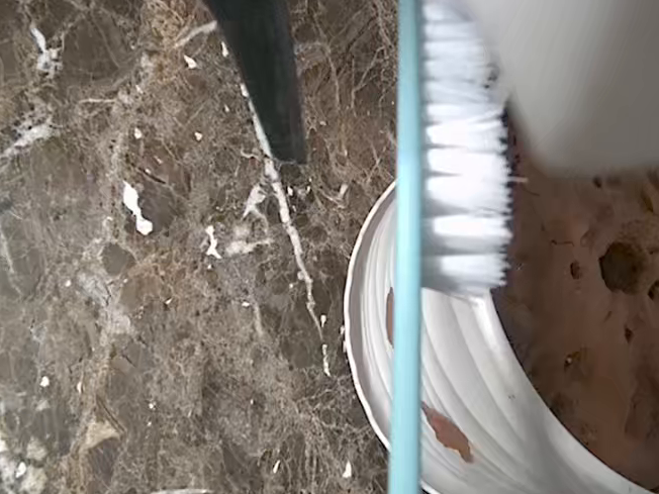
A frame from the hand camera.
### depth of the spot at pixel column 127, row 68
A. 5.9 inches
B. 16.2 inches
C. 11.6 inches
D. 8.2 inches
B

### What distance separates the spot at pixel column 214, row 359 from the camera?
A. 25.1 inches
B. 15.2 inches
B

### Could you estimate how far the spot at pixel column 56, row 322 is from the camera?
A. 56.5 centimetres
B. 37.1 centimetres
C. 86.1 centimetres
B

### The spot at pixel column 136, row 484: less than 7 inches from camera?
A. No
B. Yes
A

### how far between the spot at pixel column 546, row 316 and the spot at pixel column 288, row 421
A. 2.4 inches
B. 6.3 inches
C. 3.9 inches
B

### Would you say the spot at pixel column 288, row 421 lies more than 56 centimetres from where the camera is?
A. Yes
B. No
B

